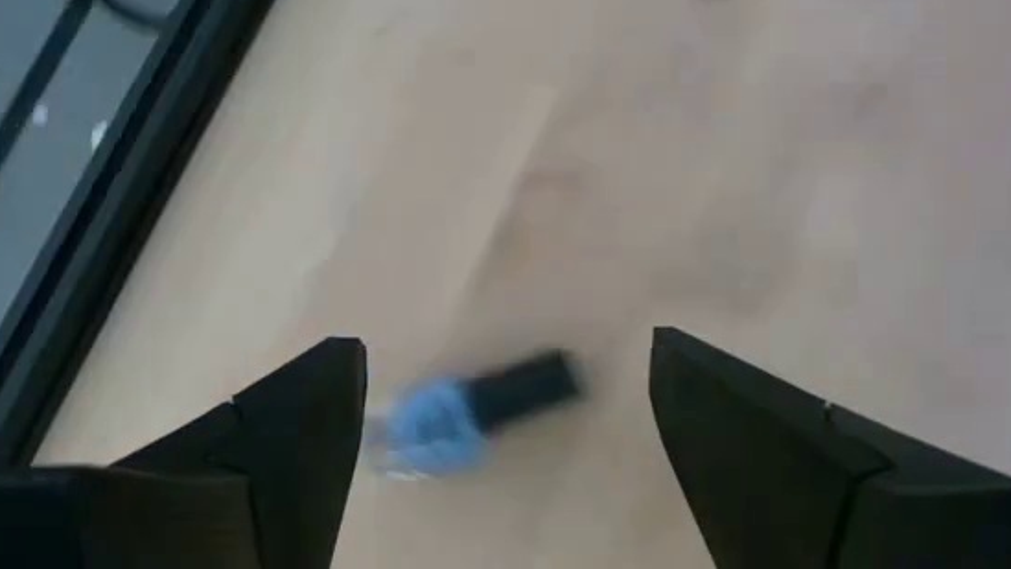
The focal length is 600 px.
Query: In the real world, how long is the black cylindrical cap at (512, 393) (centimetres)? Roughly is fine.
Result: I make the black cylindrical cap at (512, 393) about 3 cm.
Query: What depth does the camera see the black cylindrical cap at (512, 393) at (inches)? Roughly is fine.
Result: About 6 in.
